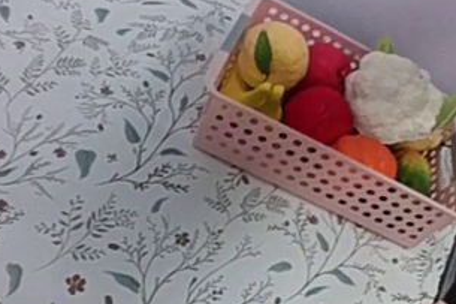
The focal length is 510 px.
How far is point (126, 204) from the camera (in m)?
0.434
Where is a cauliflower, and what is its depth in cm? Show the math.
Location: (395, 101)
Edge pixels: (346, 79), (435, 118)
Size in the image = sqrt((435 - 346)^2 + (118 - 79)^2) = 97 px
Real size: about 10.6 cm
Depth = focal length * real size / size in the image = 510 * 10.6 / 97 = 55.7 cm
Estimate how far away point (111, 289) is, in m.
0.382
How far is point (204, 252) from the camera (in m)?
0.440
